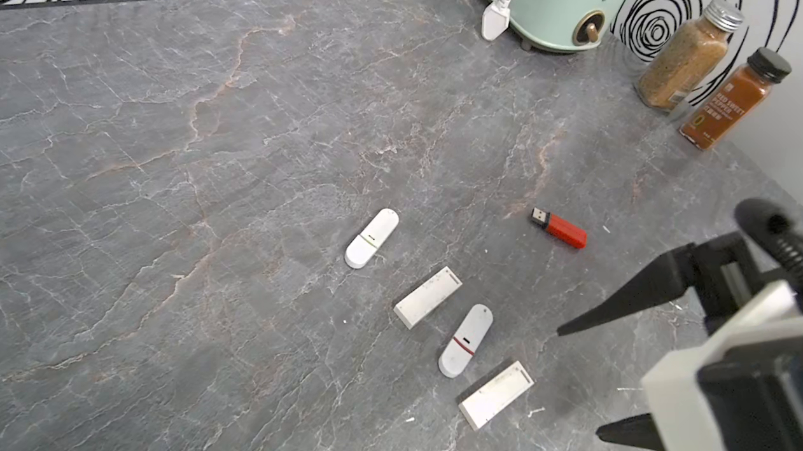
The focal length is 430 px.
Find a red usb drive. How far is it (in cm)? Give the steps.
Location: (561, 228)
Opposite edges: (532, 213), (586, 242)
Span in the image = sqrt((586 - 532)^2 + (242 - 213)^2) = 61 px
Actual span: about 5.4 cm
Depth = focal length * actual span / span in the image = 430 * 5.4 / 61 = 38.1 cm
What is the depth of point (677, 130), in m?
0.556
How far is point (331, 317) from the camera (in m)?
0.284
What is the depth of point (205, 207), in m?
0.297
